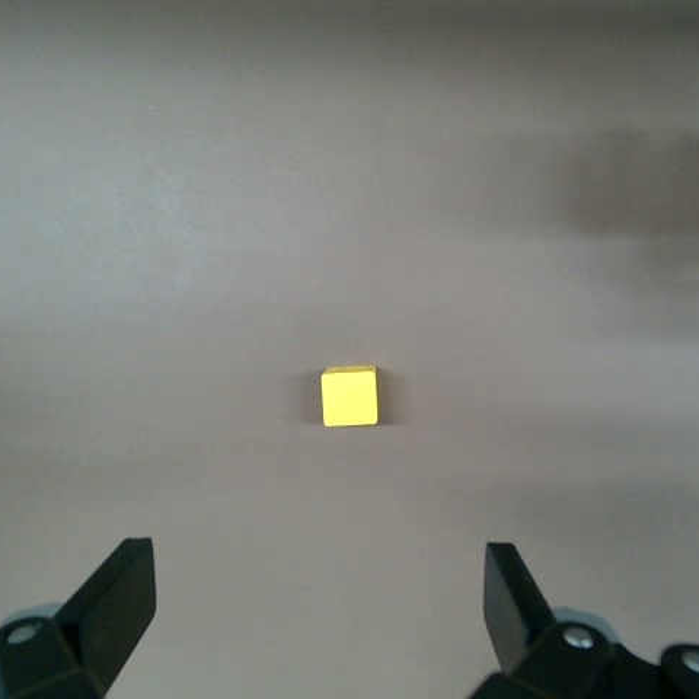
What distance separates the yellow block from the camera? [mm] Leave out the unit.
518
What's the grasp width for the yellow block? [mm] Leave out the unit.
50
